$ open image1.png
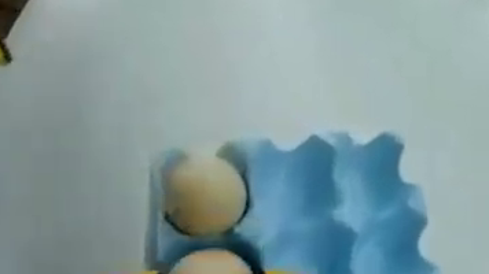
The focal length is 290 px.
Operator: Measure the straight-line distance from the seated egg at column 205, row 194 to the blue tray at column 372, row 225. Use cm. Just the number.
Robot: 9.2
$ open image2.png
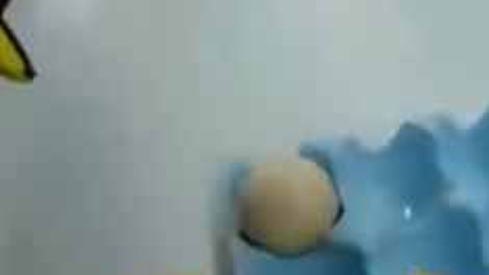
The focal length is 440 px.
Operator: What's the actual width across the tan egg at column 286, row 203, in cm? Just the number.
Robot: 4.1
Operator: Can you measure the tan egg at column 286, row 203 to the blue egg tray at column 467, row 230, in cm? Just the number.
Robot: 7.2
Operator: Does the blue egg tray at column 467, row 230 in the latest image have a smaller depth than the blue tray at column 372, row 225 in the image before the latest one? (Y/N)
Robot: N
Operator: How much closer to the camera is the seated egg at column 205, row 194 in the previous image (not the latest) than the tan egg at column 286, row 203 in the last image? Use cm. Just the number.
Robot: 2.9
